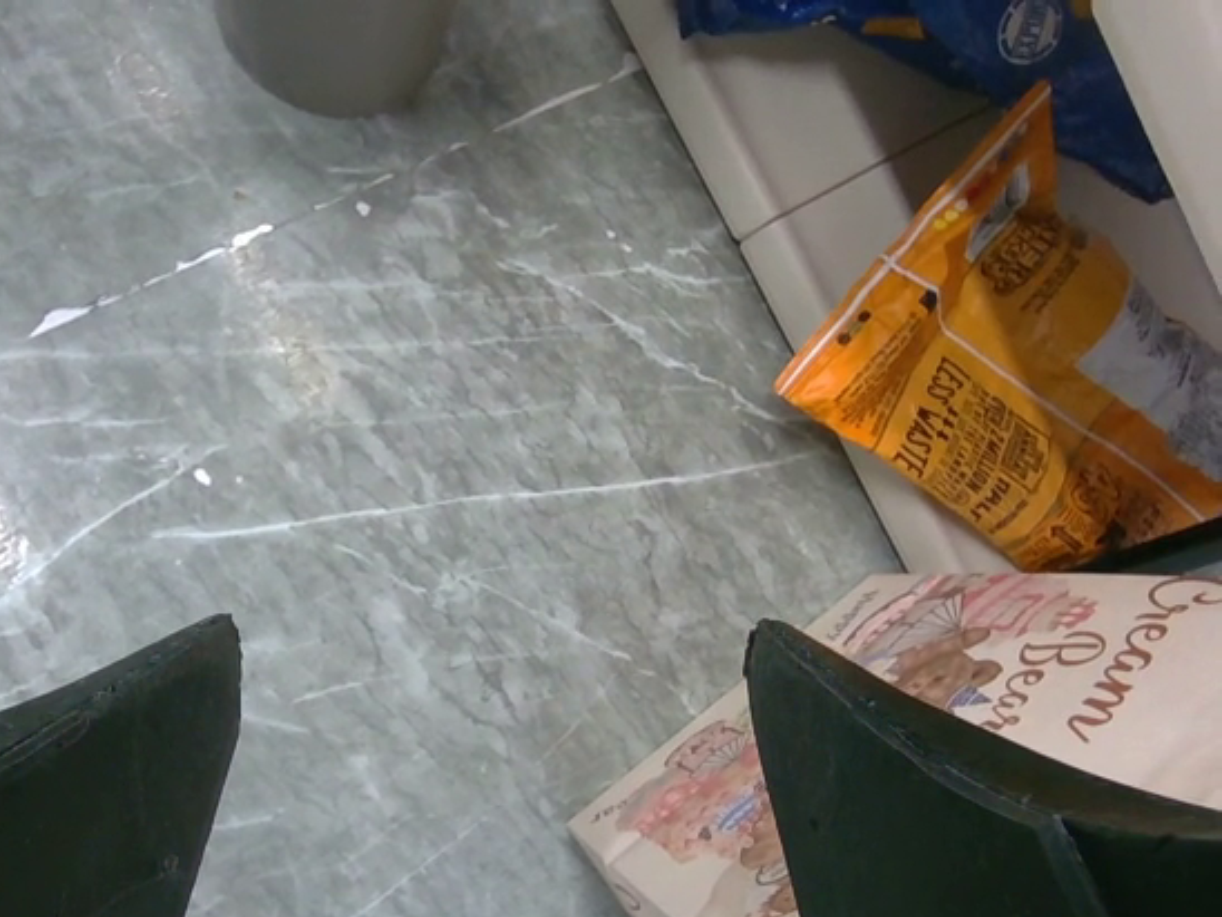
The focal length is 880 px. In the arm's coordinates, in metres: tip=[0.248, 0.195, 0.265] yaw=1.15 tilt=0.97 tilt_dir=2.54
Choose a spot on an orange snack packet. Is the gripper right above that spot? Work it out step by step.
Orange snack packet: at (1002, 358)
Spot straight below the gripper: (372, 607)
Offset right in the picture ≈ 0.294 m
Offset up in the picture ≈ 0.121 m
Picture right, in the arm's axes = (cos(yaw), sin(yaw)) = (cos(1.15), sin(1.15)) = (0.408, 0.913)
Picture up, in the arm's axes = (-sin(yaw), cos(yaw)) = (-0.913, 0.408)
Move = offset right × picture right + offset up × picture up = 0.294 × (0.408, 0.913) + 0.121 × (-0.913, 0.408) = (0.009, 0.318) m
Target = tip + move = (0.248, 0.195) + (0.009, 0.318) = (0.257, 0.513) m
Distance to move = √(0.009² + 0.318²) = 0.318 m
Lined up (within 0.02 m)? 0.318 ≥ 0.02, so no
